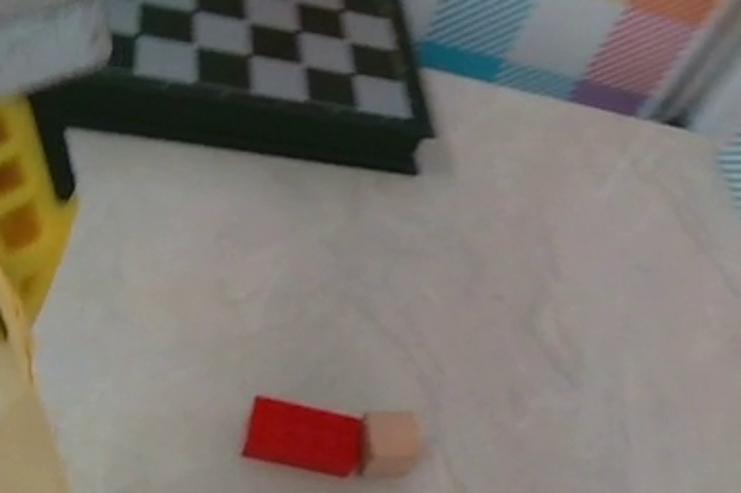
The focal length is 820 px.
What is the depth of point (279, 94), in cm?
58.5
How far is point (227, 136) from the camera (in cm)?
58.6
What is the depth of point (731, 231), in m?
0.757
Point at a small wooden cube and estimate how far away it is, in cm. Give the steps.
Pixel: (390, 444)
Opposite edges: (391, 412), (391, 475)
Size in the image = 475 - 412 = 63 px
True size ~ 3.6 cm
Depth = focal length * true size / size in the image = 820 * 3.6 / 63 = 46.9 cm
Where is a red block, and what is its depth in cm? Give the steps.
Pixel: (307, 437)
Opposite edges: (248, 425), (358, 448)
Size in the image = sqrt((358 - 248)**2 + (448 - 425)**2) = 112 px
True size ~ 6.4 cm
Depth = focal length * true size / size in the image = 820 * 6.4 / 112 = 46.9 cm
